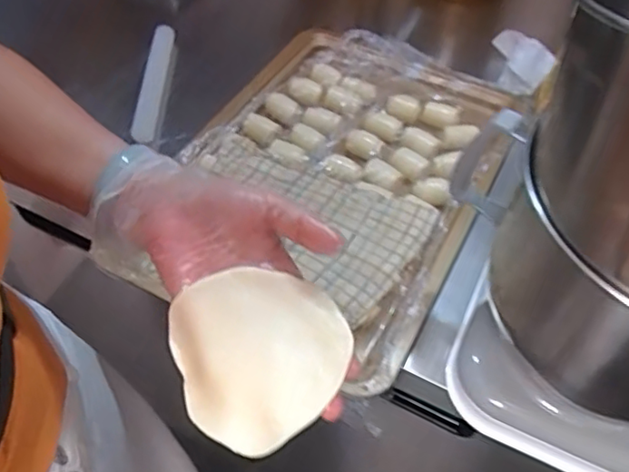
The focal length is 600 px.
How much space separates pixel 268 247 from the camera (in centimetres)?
35.8

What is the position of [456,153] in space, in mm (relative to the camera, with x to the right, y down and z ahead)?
(167, -97, 697)

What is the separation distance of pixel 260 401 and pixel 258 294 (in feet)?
0.204

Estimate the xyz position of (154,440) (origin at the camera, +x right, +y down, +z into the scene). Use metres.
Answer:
(-0.212, 0.272, 0.802)

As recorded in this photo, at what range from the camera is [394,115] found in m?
0.766

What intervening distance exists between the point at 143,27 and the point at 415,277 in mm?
762

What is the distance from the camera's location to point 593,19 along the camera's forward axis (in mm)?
298

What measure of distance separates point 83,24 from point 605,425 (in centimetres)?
109.4

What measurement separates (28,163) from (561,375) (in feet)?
1.281

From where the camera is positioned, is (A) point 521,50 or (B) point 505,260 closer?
(B) point 505,260

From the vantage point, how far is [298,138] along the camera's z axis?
0.734 meters

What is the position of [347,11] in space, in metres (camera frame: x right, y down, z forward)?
(0.061, -0.417, 1.106)

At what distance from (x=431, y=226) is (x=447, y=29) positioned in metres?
0.500

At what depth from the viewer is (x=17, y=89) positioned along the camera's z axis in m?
0.417

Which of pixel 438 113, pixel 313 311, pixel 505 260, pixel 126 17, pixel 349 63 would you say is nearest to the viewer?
pixel 313 311

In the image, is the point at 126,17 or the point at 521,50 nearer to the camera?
the point at 521,50

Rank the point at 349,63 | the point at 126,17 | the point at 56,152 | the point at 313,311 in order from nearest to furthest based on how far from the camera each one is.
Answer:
1. the point at 313,311
2. the point at 56,152
3. the point at 349,63
4. the point at 126,17

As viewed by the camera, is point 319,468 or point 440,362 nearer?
point 440,362

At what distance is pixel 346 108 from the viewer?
76.9cm

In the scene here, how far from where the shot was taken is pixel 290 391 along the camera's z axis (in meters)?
0.323

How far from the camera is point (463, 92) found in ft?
2.636

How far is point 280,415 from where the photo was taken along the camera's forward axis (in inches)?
12.41

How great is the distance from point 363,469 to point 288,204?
61.2 centimetres
